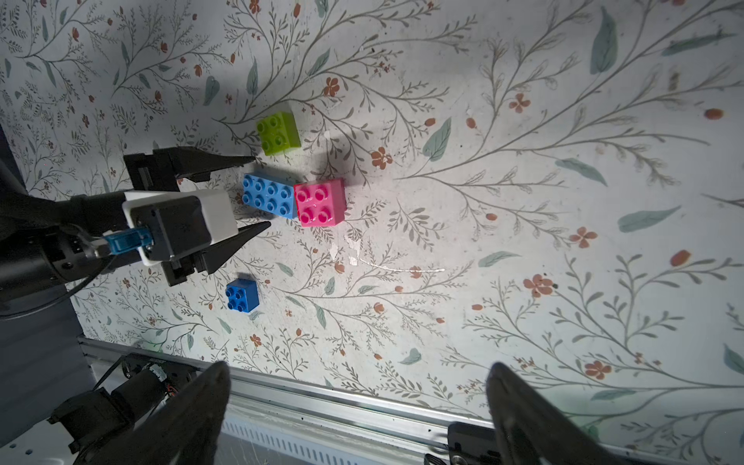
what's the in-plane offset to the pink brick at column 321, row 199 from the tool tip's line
Aiming the tool tip at the pink brick at column 321, row 199 without moving forward requires 33 mm to the left and 14 mm up.

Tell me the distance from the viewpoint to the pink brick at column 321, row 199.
In this image, the depth of the pink brick at column 321, row 199 is roughly 206 mm.

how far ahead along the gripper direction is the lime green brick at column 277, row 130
Depth-wise, along the approach, the lime green brick at column 277, row 130 lies in front of the fingers by 197 mm.

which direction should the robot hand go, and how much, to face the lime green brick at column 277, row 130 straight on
Depth aside, aligning with the lime green brick at column 277, row 130 needs a move of 82 mm to the left and 55 mm up.

